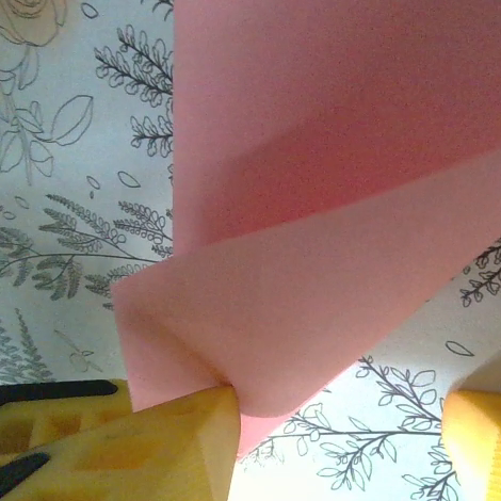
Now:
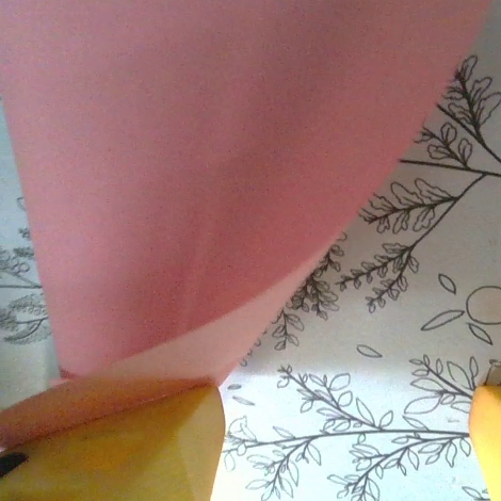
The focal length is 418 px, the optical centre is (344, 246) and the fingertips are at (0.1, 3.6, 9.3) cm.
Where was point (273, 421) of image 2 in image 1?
[349, 411]
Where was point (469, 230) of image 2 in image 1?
out of view
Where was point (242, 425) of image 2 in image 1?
[317, 412]
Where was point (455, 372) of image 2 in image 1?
out of view
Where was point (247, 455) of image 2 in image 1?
[320, 442]
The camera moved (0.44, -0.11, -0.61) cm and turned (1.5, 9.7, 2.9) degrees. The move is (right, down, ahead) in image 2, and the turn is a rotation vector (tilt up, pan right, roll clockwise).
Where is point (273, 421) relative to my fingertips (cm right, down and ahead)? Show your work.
Match in image 1: (349, 411)
Lens distortion: small, but the parallax is too slight for a reliable depth
Depth by eye ≈ 10.6 cm
Right of the camera = (x - centre x) · depth / focal length = (273 - 344) · 10.6 / 418 = -1.8 cm
Down from the camera = (y - centre y) · depth / focal length = (421 - 246) · 10.6 / 418 = 4.4 cm
From the fingertips = (right, down, depth) - fingertips = (-1.8, 4.4, 10.6) - (0.1, 3.6, 9.3) = (-1.9, 0.8, 1.3) cm
Would closing now pinch that exact spot? maybe
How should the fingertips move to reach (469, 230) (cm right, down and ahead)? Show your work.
Match in image 1: out of view, so can't triangulate
Depth by eye ≈ 7.8 cm
Right of the camera = (x - centre x) · depth / focal length = (469 - 344) · 7.8 / 418 = 2.3 cm
Down from the camera = (y - centre y) · depth / focal length = (230 - 246) · 7.8 / 418 = -0.3 cm
From the fingertips = (right, down, depth) - fingertips = (2.3, -0.3, 7.8) - (0.1, 3.6, 9.3) = (2.2, -3.9, -1.5) cm
Would closing now pinch that exact spot? no
